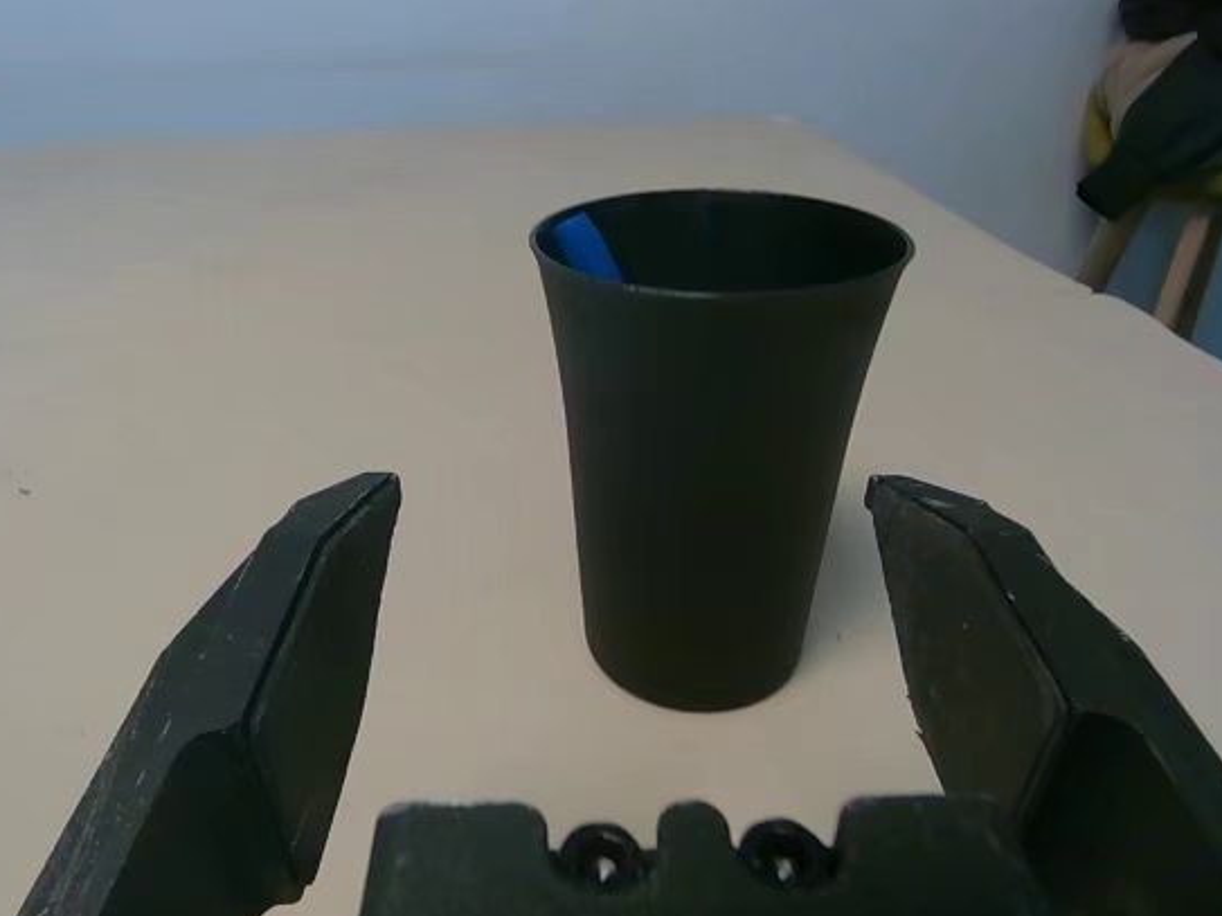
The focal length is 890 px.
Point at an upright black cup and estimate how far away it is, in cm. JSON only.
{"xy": [712, 453], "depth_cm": 19.2}
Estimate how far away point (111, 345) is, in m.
0.458
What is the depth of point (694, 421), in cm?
18.8
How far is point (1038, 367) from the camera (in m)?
0.415
